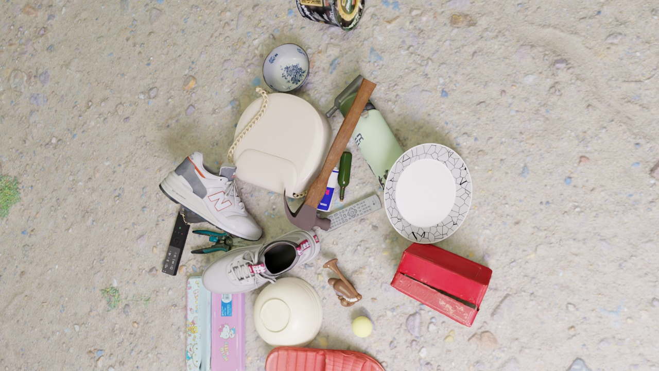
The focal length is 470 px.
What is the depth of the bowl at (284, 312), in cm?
96.9
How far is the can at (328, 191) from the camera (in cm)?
99.5
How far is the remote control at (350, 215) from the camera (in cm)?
98.7
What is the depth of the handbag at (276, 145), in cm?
101.7
